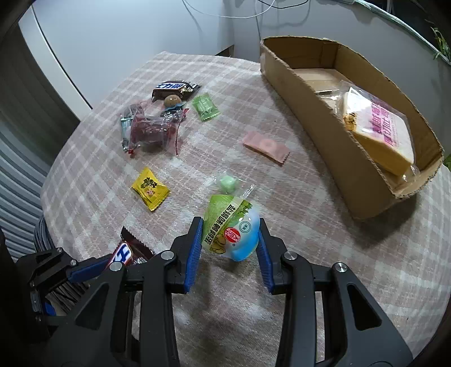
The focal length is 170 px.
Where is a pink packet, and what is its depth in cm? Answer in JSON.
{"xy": [276, 150], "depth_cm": 16.6}
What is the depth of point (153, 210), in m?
0.155
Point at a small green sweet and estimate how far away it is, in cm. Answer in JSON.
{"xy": [227, 182], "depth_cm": 15.2}
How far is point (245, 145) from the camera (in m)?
0.178
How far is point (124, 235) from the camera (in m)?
0.129
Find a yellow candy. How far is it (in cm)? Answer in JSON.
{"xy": [152, 191], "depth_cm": 15.7}
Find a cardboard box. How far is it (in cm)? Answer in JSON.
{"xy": [289, 60], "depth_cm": 22.3}
